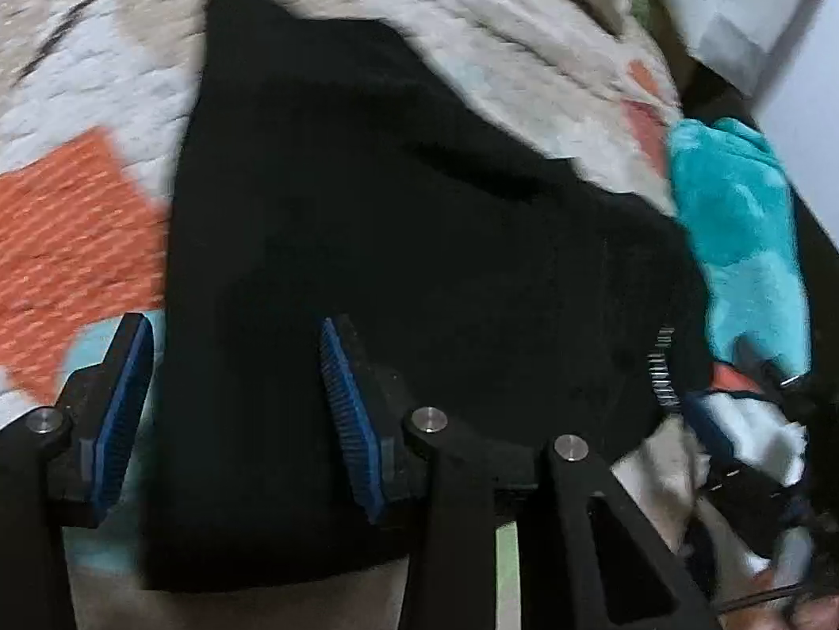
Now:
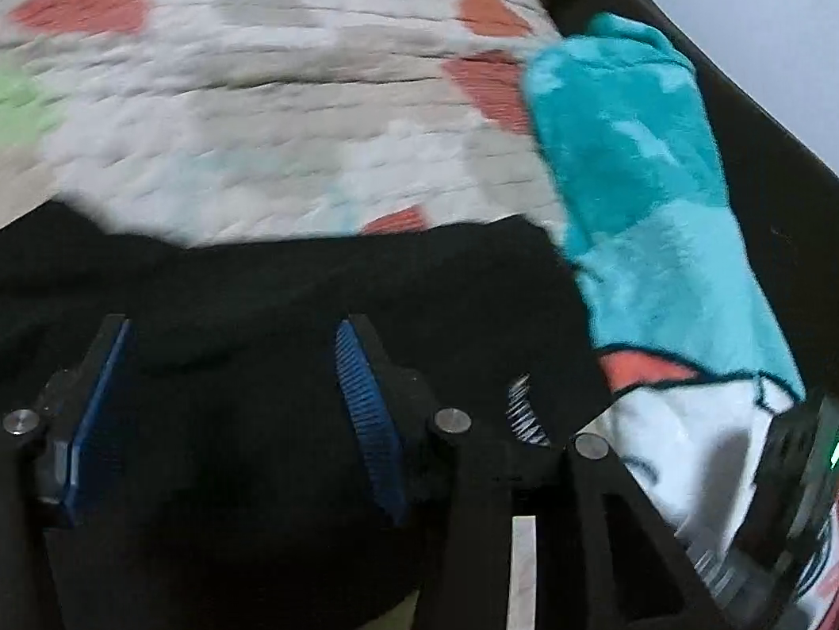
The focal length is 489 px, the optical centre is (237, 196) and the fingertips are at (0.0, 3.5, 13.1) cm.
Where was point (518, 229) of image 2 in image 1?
[671, 225]
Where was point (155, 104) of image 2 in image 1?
[439, 15]
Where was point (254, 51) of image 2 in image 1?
[510, 15]
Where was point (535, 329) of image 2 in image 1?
[681, 291]
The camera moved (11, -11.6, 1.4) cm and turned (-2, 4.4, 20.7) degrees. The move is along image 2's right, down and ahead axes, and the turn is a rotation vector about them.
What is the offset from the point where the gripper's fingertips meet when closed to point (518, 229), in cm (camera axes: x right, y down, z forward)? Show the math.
In image 1: (671, 225)
Lens distortion: too large to triangulate
Estimated depth ≈ 24.9 cm
Right of the camera ≈ 16.3 cm
Down from the camera ≈ 1.9 cm
Offset = (right, down, depth) - fingertips = (16.3, 1.9, 24.9) - (0.0, 3.5, 13.1) = (16.3, -1.6, 11.8) cm
Between the fingers? no
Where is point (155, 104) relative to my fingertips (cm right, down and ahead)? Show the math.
In image 1: (439, 15)
Lens distortion: too large to triangulate
Estimated depth ≈ 28.4 cm
Right of the camera ≈ -4.9 cm
Down from the camera ≈ -5.5 cm
Offset = (right, down, depth) - fingertips = (-4.9, -5.5, 28.4) - (0.0, 3.5, 13.1) = (-4.9, -9.0, 15.3) cm
Between the fingers? no
